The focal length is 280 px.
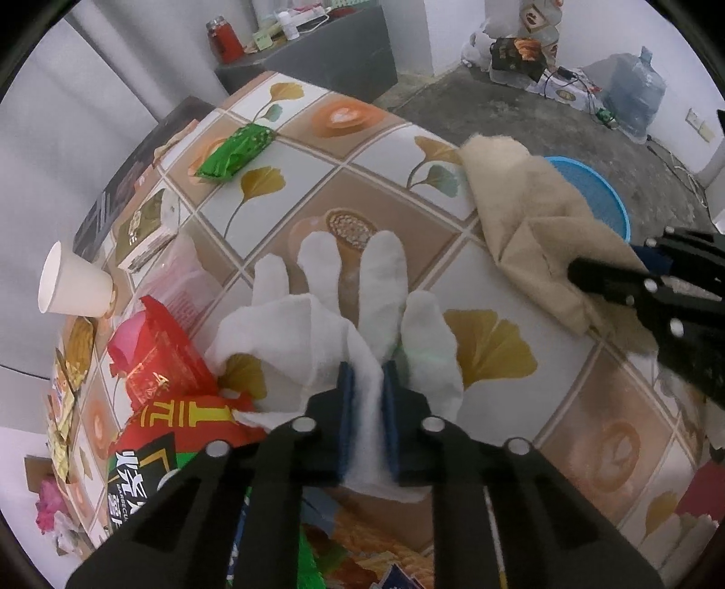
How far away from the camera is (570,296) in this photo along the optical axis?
11.5 centimetres

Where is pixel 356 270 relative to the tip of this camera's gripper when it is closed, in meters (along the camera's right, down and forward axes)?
(-0.003, -0.053, 0.020)

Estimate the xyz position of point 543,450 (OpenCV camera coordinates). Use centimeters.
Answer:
(8.7, 7.0, 10.1)

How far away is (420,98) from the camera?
84.4 cm

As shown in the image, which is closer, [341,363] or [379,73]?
[341,363]

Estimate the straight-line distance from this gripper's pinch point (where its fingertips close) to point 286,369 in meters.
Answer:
0.038

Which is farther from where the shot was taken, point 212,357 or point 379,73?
point 379,73

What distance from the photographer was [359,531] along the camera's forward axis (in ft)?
0.327

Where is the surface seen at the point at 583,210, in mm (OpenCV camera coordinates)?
(122, -52, 113)

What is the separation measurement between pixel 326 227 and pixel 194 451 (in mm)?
142

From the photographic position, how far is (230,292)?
0.550 feet

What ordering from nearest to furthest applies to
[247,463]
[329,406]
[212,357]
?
[247,463] → [329,406] → [212,357]

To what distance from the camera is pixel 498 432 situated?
11.0 centimetres

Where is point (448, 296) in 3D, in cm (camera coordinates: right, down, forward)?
(4.2, -0.4, 13.5)

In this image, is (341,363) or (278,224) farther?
(278,224)

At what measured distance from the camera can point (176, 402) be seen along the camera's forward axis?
0.111 m

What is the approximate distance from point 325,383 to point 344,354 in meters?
0.016

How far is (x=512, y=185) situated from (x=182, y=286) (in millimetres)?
214

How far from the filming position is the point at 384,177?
16.7cm

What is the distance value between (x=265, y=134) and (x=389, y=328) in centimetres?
19.8

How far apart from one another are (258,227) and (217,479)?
162mm

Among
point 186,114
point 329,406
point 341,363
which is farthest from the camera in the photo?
point 186,114

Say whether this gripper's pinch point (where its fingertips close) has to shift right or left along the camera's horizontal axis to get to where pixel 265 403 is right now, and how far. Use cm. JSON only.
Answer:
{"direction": "left", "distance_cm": 5.3}

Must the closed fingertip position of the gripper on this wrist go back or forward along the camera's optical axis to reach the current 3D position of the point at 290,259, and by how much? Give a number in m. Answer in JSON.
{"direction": "forward", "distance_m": 0.033}

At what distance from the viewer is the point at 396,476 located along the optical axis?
0.065 metres

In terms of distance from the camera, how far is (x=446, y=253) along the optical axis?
14.2 cm

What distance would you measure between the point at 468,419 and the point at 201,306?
0.578 feet
